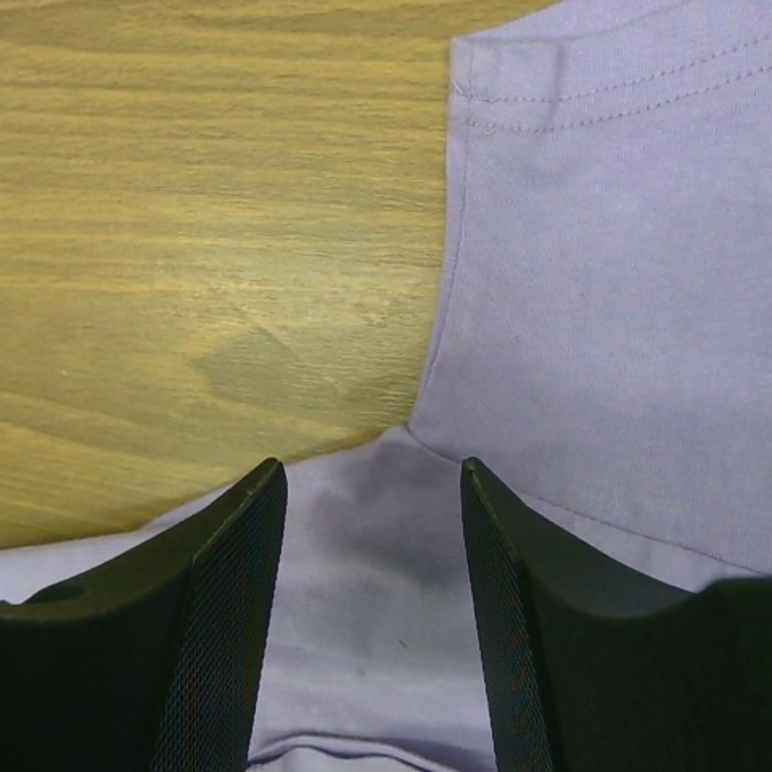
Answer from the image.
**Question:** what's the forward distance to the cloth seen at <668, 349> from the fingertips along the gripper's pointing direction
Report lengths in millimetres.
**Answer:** 28 mm

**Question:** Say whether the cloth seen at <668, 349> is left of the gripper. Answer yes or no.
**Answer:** no

